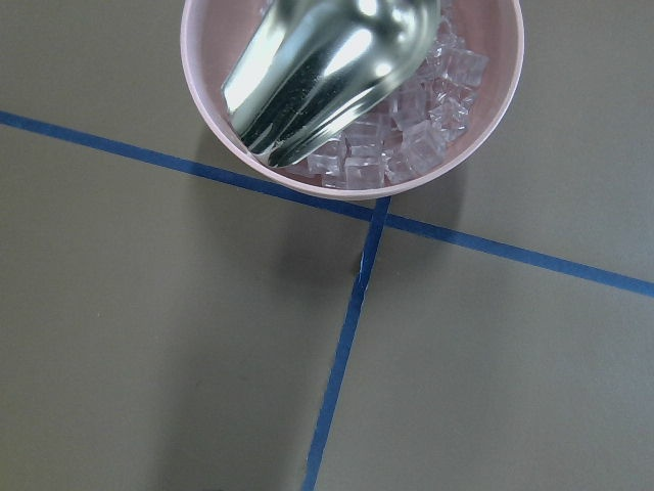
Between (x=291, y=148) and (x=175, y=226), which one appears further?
(x=175, y=226)

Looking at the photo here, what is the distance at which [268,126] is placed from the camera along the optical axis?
0.994ft

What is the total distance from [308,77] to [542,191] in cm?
19.7

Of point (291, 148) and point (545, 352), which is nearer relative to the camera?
point (291, 148)

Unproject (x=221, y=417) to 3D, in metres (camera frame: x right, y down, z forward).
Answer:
(-0.076, 0.124, 0.337)

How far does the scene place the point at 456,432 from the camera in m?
0.334

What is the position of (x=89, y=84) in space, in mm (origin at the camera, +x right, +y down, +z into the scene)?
(-190, -127, 376)

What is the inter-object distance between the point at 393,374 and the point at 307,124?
18.5cm

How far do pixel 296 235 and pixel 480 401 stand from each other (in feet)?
0.587

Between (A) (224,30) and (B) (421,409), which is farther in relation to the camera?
(B) (421,409)

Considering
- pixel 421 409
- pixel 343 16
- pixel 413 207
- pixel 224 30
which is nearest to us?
pixel 343 16

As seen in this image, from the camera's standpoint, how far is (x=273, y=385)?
34.0cm

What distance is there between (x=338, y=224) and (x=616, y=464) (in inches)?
10.23

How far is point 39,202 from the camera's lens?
362mm

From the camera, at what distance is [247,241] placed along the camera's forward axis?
1.167 ft

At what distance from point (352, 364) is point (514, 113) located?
23.1 cm

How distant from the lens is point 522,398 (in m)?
0.338

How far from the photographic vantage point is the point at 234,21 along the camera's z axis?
32.0 centimetres

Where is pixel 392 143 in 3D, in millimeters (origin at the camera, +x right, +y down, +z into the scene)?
(43, -67, 316)

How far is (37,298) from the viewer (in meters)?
0.351

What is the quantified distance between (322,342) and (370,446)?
8.0 cm

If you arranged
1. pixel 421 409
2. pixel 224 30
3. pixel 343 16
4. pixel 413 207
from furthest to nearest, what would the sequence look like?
pixel 413 207
pixel 421 409
pixel 224 30
pixel 343 16

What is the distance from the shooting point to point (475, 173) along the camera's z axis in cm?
36.2
